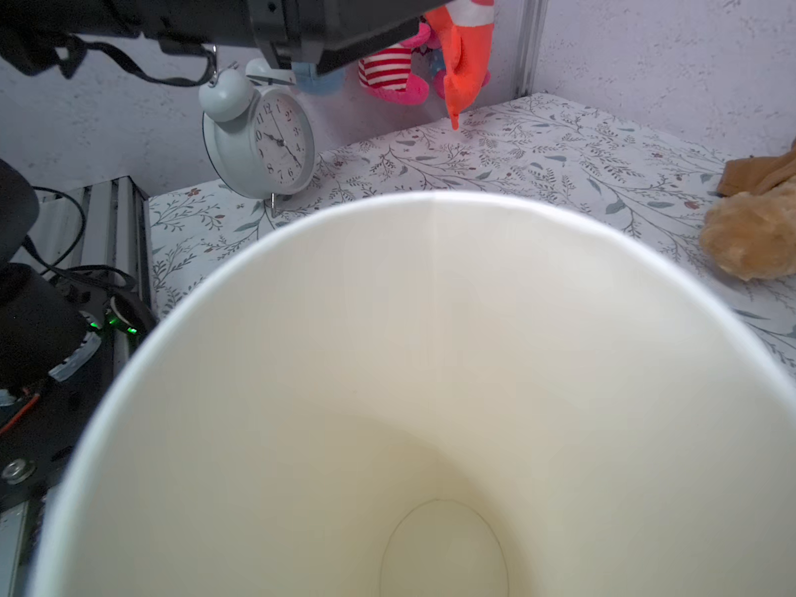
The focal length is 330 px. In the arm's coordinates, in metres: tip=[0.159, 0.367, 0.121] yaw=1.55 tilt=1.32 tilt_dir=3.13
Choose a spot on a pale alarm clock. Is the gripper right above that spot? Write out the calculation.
Pale alarm clock: at (258, 140)
Going straight down, the gripper lands at: (445, 576)
Error right in the picture: about -0.184 m
Error up in the picture: about 0.318 m
Picture right, in the arm's axes = (cos(yaw), sin(yaw)) = (cos(1.55), sin(1.55)) = (0.021, 1.000)
Picture up, in the arm's axes = (-sin(yaw), cos(yaw)) = (-1.000, 0.021)
Move = error right * picture right + error up * picture up = -0.184 * (0.021, 1.000) + 0.318 * (-1.000, 0.021) = (-0.322, -0.177) m
Goal = tip + move = (0.159, 0.367) + (-0.322, -0.177) = (-0.163, 0.190) m
Length of the move = sqrt((-0.322)^2 + (-0.177)^2) = 0.367 m
Lined up (within 0.02 m)? 0.367 >= 0.02, so no
